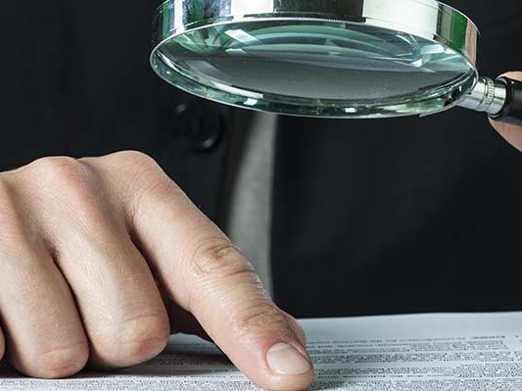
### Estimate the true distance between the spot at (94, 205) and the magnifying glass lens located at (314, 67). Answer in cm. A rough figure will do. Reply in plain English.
~8 cm

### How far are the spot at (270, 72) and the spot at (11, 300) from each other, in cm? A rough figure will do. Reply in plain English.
About 11 cm.

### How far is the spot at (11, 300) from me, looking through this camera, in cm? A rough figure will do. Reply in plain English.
Roughly 43 cm.

